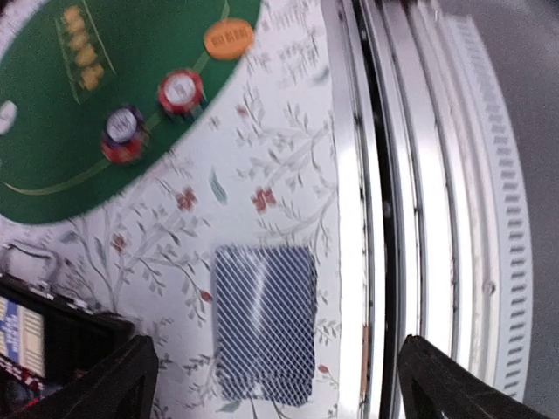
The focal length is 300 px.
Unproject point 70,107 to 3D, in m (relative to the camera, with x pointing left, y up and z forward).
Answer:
(0.213, 0.101, 0.246)

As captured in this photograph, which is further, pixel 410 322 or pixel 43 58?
pixel 43 58

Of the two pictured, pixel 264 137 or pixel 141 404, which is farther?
pixel 264 137

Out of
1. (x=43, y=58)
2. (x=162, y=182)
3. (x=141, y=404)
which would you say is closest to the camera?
(x=141, y=404)

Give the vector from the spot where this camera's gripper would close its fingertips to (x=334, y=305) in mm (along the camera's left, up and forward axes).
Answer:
(-39, -17, 103)

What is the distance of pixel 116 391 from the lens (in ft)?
0.213

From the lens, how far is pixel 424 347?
79 mm

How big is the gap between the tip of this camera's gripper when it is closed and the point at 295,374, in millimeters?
119

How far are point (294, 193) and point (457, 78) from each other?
180 mm

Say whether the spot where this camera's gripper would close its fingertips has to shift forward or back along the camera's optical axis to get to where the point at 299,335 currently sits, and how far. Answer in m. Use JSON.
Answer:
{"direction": "forward", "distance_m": 0.101}

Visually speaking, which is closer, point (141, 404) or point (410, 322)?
point (141, 404)

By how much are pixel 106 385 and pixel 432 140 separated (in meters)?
0.244

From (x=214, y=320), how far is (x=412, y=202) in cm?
16.8

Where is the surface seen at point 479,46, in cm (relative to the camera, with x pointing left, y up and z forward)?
(-20.0, 15.7, 21.8)

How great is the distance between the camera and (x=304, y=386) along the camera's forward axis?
188 mm

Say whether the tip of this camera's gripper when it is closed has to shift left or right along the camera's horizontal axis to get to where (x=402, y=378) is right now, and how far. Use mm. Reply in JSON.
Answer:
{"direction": "right", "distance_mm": 45}

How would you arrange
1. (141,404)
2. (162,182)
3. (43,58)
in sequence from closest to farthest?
(141,404)
(162,182)
(43,58)

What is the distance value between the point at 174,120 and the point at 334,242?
15.9 cm

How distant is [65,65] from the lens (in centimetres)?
25.8

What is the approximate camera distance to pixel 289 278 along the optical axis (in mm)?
201

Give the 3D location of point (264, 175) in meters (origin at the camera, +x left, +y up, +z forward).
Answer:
(0.009, 0.022, 0.216)

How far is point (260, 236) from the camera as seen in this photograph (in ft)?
0.684

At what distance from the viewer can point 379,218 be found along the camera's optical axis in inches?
8.24

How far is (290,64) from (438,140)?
13.5 cm

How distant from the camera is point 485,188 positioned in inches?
7.77

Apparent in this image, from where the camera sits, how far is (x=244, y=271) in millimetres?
205

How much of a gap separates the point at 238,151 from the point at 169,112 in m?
0.068
